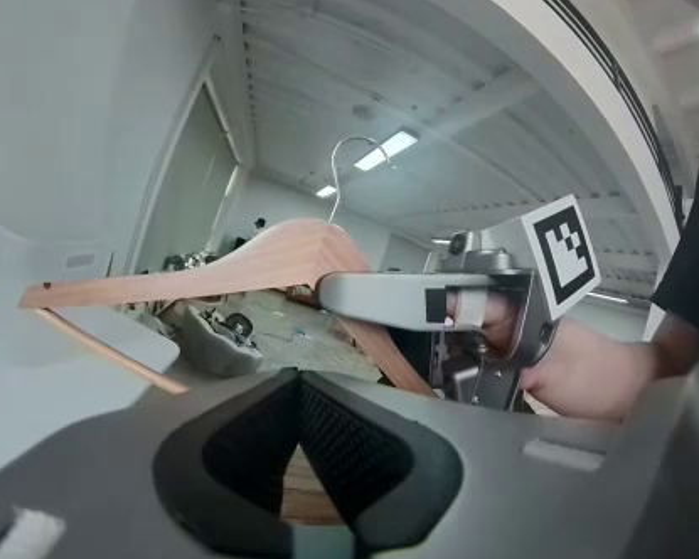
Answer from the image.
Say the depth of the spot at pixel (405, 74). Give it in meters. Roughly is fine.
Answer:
1.66 meters.
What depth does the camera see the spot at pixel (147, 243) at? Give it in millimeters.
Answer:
1957 millimeters.
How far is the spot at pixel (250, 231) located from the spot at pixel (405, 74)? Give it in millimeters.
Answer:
3701 millimeters.
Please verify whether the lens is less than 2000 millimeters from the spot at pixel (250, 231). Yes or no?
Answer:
No.
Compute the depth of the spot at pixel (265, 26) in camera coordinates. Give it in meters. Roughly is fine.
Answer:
1.32 meters.
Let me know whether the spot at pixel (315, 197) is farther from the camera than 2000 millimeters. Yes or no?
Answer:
Yes.
